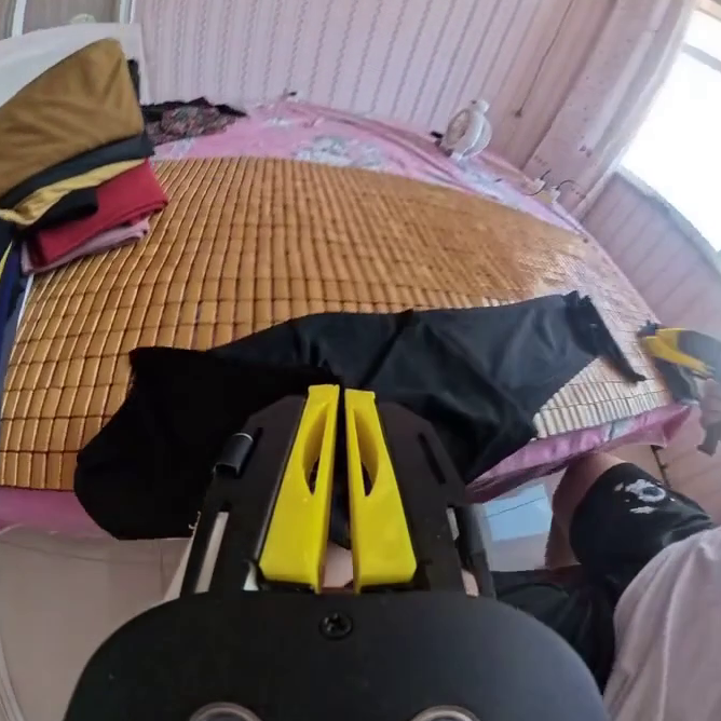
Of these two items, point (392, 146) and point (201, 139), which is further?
point (392, 146)

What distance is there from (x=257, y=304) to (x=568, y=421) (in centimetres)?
57.8

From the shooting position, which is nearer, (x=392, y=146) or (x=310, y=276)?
(x=310, y=276)

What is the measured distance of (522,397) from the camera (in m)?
0.471

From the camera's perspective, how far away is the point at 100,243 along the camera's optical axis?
0.417m

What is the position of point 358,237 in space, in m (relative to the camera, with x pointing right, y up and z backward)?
(-0.002, 0.271, -0.646)

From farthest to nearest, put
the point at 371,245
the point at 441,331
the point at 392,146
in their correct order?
1. the point at 392,146
2. the point at 371,245
3. the point at 441,331

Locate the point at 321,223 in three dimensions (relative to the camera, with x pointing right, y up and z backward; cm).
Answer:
(-8.5, 30.6, -64.1)

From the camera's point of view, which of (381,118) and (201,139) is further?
(381,118)

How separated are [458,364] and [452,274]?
0.279 m

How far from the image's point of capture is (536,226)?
3.646ft

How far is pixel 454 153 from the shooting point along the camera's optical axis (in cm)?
137.2

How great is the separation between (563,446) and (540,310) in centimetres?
33.7

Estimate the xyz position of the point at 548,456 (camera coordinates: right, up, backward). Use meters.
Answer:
(0.341, -0.164, -0.469)

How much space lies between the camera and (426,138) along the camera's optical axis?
157.5cm

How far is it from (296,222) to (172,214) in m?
0.286

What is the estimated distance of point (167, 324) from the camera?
1.273 ft

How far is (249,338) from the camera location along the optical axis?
15.31 inches

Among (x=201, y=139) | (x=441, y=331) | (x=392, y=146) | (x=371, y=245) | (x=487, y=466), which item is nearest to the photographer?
(x=487, y=466)

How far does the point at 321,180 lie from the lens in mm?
800

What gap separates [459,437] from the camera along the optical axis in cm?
40.2

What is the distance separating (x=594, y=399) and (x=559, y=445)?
165 millimetres

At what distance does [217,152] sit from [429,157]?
0.960m
